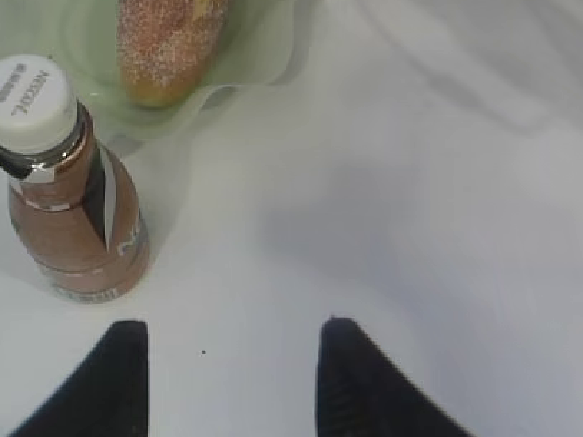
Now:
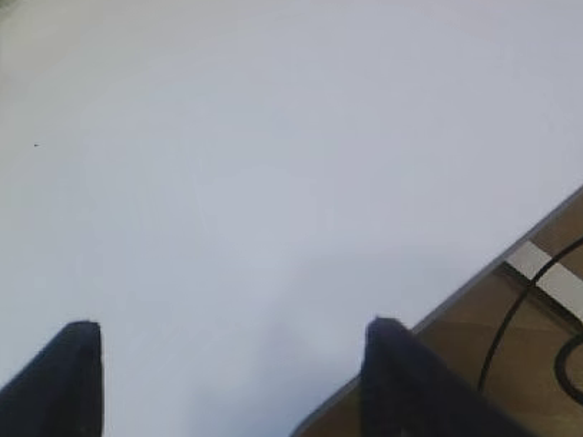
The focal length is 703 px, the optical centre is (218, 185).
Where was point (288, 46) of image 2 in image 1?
[553, 303]
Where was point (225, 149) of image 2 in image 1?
out of view
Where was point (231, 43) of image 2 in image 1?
[478, 270]
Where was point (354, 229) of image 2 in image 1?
out of view
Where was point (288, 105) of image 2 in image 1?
[533, 406]
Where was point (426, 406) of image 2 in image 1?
on the gripper
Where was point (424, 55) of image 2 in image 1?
out of view
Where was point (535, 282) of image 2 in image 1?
out of view
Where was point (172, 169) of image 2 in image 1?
out of view
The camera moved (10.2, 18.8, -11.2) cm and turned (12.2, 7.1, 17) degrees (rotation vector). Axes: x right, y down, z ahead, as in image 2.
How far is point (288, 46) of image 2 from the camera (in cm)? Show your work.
Same point in image 1: (553, 303)
Lens distortion: small
Corrected for the turn = (553, 303) rotated by (-12.2, -7.1, -17) degrees = (505, 360)
Disparity in y = 360 - 46 = 314 px
Pixels from centre = 360 - 185 = 175 px
Depth = (focal length × move down - pixels from centre × move ahead) / disparity = (703 × 18.8 - 175 × (-11.2)) / 314 = (13216.4 - (-1960)) / 314 = 15176.4 / 314 = 48.3 cm
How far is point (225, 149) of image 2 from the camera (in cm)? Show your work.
Same point in image 1: out of view, so can't triangulate
Estimated depth ≈ 43.1 cm
